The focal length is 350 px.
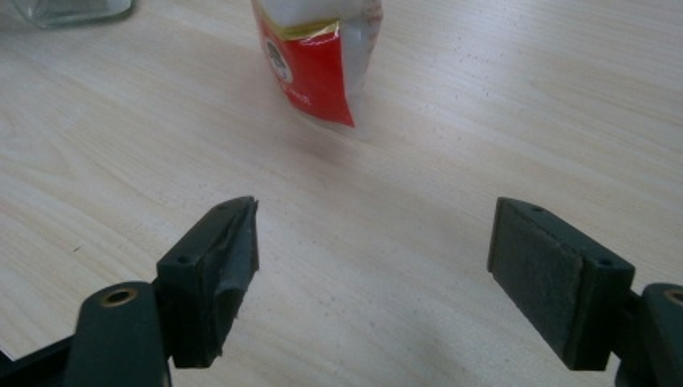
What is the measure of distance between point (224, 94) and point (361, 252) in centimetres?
12.7

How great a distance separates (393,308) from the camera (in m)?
0.136

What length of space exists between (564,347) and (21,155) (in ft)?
0.793

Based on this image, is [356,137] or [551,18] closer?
[356,137]

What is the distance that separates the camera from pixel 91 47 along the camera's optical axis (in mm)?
232

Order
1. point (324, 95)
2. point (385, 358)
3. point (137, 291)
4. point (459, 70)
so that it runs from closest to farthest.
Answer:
point (137, 291), point (385, 358), point (324, 95), point (459, 70)

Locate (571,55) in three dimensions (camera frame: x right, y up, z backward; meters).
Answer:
(0.154, 0.092, -0.233)

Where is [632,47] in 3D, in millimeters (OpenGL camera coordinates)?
(199, 100, -238)

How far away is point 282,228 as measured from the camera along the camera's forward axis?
0.510 feet

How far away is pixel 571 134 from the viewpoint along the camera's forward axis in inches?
7.51

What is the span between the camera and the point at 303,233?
0.506ft

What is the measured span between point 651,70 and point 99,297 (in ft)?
1.013

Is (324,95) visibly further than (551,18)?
No

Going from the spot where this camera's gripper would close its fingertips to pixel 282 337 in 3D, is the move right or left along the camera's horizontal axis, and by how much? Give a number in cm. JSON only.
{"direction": "left", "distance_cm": 3.0}

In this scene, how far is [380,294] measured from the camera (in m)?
0.139

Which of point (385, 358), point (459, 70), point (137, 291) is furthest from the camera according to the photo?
point (459, 70)

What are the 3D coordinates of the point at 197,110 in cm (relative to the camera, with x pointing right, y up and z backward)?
(-8.1, 4.7, -19.8)

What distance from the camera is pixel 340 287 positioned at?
0.140 metres

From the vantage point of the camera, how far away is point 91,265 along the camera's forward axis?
0.145 m

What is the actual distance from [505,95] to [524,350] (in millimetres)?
144

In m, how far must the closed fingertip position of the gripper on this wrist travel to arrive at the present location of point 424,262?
0.049

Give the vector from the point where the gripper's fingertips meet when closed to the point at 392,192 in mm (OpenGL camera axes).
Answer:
(16, 7, -54)

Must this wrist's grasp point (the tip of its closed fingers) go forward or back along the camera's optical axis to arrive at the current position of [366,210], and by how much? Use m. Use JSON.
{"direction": "forward", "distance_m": 0.048}

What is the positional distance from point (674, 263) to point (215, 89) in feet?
0.794

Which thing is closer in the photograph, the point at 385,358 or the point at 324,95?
the point at 385,358

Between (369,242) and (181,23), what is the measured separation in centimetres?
21.6

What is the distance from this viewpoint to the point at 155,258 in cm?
14.7
